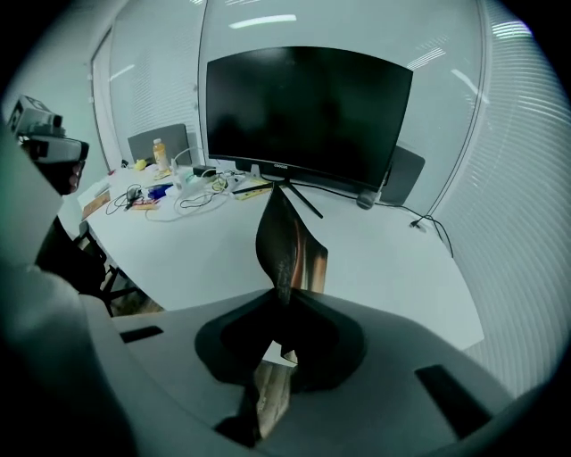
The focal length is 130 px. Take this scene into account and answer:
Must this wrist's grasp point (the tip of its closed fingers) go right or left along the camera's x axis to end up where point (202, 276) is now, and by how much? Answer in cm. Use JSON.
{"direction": "left", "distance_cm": 15.8}

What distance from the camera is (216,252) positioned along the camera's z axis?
278 mm

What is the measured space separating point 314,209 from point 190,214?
385 millimetres

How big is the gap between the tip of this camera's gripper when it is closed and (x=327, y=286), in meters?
0.177

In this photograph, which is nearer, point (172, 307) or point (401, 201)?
point (172, 307)

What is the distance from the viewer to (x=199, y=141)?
560mm

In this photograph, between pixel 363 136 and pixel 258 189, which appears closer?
pixel 363 136

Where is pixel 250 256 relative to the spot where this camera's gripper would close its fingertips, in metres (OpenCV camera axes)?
(-0.070, 0.012, 0.175)

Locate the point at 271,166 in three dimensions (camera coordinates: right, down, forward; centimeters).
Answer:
(-4.7, -19.4, 41.6)

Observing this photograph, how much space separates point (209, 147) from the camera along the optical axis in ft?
1.409

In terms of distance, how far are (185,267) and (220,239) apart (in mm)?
102

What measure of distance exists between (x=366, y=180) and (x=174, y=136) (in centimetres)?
93.8

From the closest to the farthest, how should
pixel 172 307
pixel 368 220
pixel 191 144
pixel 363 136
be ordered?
pixel 172 307
pixel 363 136
pixel 368 220
pixel 191 144

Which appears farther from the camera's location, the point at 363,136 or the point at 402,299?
the point at 363,136

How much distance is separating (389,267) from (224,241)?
0.417 m

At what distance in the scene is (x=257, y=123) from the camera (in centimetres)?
34.3

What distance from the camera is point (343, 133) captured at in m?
0.299

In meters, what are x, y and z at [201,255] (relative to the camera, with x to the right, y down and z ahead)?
(-0.187, 0.065, 0.265)

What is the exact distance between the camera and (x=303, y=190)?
0.533 m

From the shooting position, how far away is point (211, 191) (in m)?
0.454

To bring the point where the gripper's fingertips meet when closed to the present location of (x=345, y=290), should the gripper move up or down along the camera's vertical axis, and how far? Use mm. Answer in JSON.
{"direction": "down", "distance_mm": 74}

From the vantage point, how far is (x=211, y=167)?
487 millimetres

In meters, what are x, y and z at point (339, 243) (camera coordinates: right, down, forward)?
(0.139, 0.044, 0.337)

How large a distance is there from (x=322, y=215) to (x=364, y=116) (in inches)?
11.96

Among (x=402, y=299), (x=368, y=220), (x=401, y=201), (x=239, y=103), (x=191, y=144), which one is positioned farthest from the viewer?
(x=191, y=144)

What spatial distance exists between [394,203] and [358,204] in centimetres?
20.4

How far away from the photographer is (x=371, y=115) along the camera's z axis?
0.248 meters
